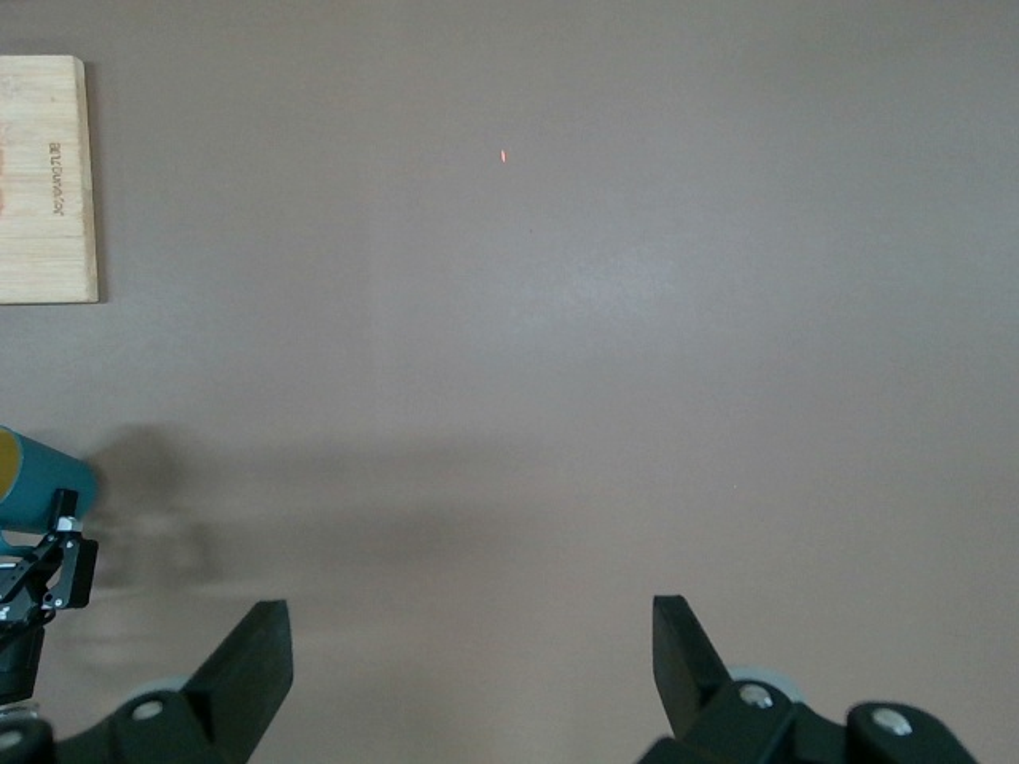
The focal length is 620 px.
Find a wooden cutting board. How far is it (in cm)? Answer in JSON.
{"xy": [48, 226], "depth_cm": 60.6}
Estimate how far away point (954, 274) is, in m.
0.624
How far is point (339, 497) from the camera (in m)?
0.636
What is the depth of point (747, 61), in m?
0.609
